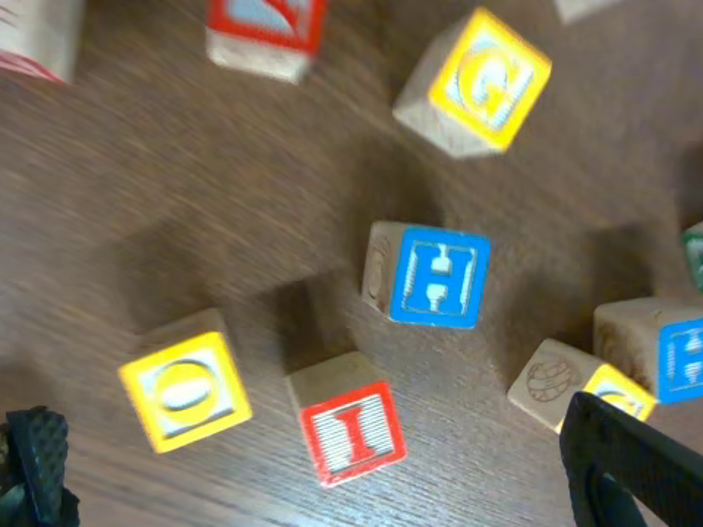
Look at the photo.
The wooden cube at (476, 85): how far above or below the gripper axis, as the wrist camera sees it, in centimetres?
Up 5.8 cm.
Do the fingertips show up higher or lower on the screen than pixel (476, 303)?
Lower.
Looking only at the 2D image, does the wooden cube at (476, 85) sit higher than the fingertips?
Yes.
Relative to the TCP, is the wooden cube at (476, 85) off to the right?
Yes.
